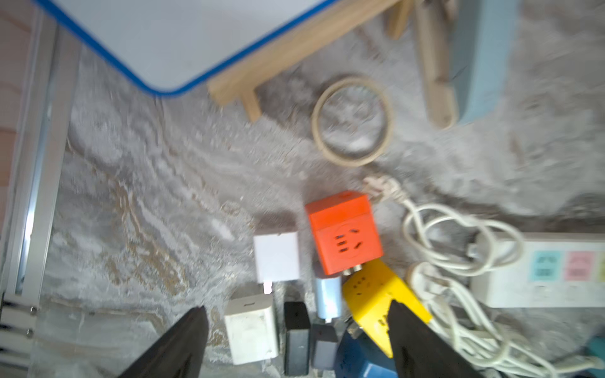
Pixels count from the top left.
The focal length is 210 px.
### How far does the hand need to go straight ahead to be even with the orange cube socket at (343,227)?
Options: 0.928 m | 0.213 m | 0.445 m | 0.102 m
0.102 m

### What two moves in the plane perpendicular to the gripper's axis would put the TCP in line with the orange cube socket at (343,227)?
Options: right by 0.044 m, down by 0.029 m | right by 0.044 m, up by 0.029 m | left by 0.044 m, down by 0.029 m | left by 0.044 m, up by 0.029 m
right by 0.044 m, down by 0.029 m

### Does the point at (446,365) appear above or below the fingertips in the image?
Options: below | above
below

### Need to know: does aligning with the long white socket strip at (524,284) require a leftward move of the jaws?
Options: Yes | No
No

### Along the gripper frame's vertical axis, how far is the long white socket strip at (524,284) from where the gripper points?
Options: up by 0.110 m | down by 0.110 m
down by 0.110 m

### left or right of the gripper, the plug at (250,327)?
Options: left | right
left

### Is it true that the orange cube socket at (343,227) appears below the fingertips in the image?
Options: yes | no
no

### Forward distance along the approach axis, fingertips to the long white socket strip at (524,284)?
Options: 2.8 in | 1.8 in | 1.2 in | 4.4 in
4.4 in

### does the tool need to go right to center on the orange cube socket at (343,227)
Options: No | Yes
Yes

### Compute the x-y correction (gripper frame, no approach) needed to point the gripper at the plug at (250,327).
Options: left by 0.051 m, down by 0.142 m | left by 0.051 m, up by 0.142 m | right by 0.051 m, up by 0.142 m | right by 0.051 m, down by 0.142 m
left by 0.051 m, down by 0.142 m

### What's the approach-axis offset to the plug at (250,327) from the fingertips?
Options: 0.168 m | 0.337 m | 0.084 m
0.084 m

